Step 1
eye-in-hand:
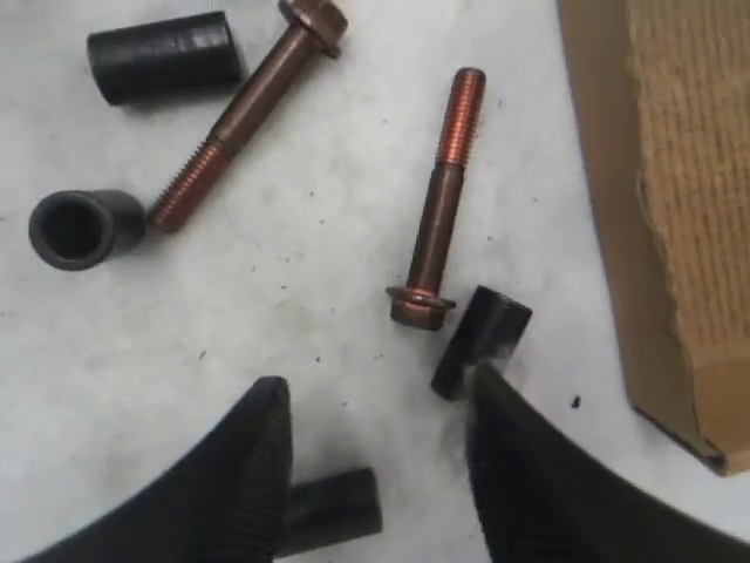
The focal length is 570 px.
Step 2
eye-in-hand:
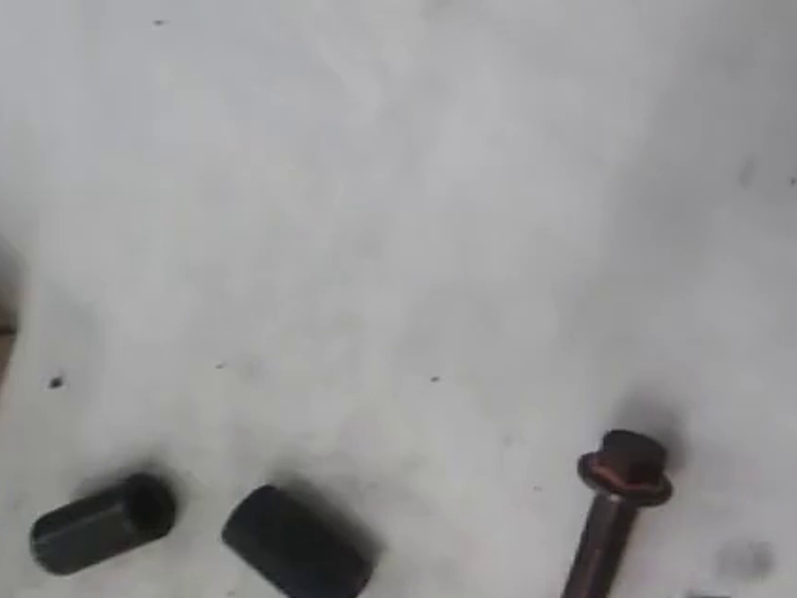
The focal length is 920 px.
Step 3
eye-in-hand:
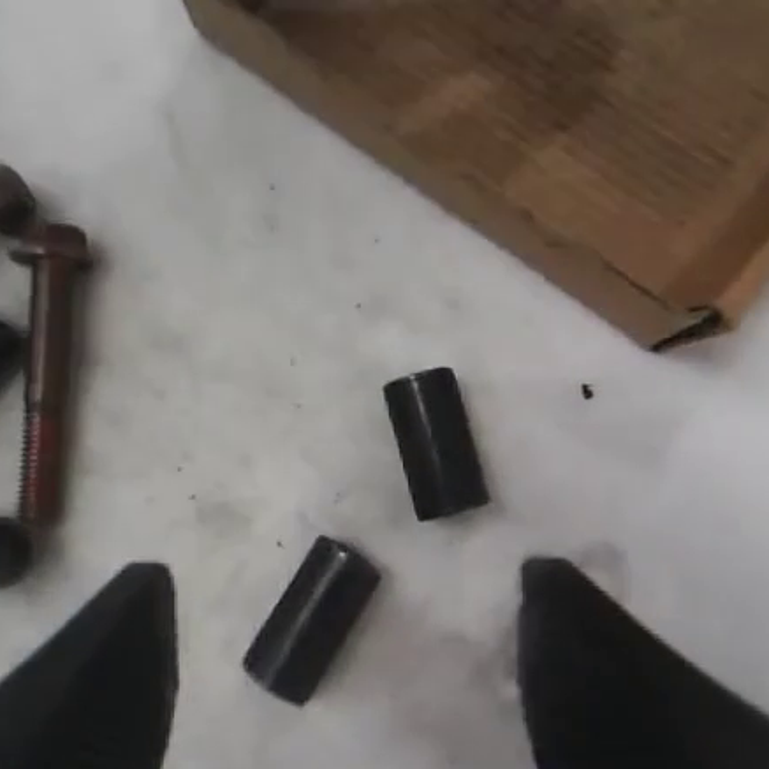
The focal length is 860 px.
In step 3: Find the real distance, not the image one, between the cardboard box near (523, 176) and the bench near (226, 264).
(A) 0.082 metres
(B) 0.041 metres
A
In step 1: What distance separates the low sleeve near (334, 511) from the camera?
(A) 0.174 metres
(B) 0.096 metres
A
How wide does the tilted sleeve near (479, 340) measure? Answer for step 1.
0.018 metres
